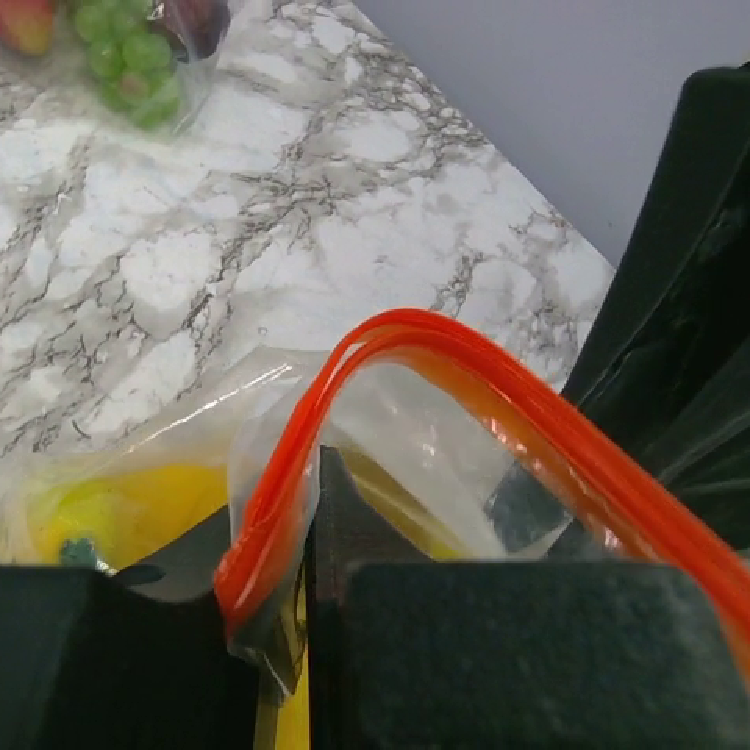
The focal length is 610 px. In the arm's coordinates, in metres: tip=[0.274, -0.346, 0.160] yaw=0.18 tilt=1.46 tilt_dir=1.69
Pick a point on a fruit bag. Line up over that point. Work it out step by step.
Fruit bag: pixel (144, 55)
Spot straight below the gripper: (153, 592)
Error right in the image ≈ -0.059 m
Error up in the image ≈ 0.281 m
Image right, in the arm's axes = (cos(yaw), sin(yaw)) = (cos(0.18), sin(0.18)) = (0.984, 0.179)
Image up, in the arm's axes = (-sin(yaw), cos(yaw)) = (-0.179, 0.984)
Move = error right * image right + error up * image up = -0.059 * (0.984, 0.179) + 0.281 * (-0.179, 0.984) = (-0.108, 0.266) m
New position = tip + move = (0.274, -0.346) + (-0.108, 0.266) = (0.166, -0.080) m
Length of the move = sqrt((-0.108)^2 + 0.266^2) = 0.287 m
Lined up to begin with (within 0.02 m)? 0.287 >= 0.02, so no
